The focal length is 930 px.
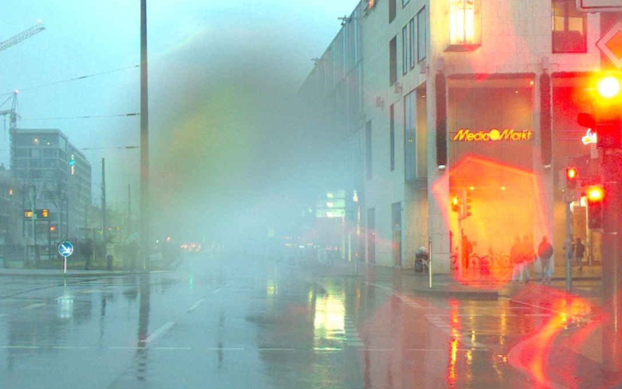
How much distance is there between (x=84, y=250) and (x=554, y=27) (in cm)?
3063

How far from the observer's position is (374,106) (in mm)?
59705

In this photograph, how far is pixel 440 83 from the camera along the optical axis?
150ft

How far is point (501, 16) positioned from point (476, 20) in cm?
30

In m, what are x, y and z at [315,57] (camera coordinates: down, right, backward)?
(-7.84, 0.25, -56.57)

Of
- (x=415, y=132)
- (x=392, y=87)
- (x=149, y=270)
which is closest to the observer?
(x=149, y=270)

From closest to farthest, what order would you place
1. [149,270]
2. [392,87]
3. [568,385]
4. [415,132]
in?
[568,385]
[149,270]
[415,132]
[392,87]

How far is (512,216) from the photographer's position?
171ft

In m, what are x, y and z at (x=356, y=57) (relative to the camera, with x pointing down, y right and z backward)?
(-7.84, 2.71, -56.60)

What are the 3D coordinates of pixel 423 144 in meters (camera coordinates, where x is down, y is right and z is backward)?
(-2.46, 5.87, -49.24)

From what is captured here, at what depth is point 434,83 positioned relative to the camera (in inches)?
1811

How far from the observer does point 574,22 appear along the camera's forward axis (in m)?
11.1

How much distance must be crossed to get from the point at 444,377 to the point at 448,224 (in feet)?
23.2

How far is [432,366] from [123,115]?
1910cm

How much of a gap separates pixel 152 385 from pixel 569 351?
6.13 m

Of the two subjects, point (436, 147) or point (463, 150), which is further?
point (463, 150)

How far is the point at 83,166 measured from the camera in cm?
3893

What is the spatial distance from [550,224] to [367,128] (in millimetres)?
19321

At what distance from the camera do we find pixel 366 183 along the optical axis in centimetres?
6264

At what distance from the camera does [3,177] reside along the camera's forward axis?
38.2 metres

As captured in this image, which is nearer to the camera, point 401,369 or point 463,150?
point 463,150

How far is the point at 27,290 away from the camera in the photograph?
3798 centimetres

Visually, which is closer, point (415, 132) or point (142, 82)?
point (142, 82)
